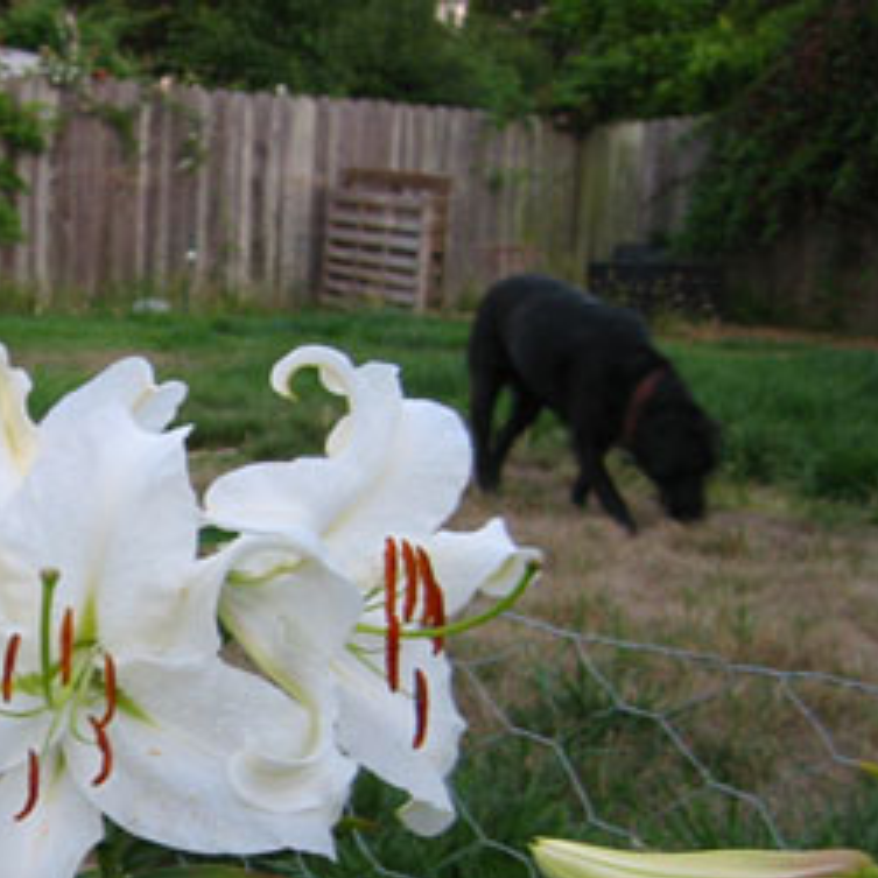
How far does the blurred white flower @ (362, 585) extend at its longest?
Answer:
6.7 inches
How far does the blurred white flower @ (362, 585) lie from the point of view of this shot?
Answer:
40.1 inches
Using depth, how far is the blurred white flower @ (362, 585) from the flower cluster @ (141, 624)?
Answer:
3.8 inches
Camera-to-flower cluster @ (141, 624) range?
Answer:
38.2 inches
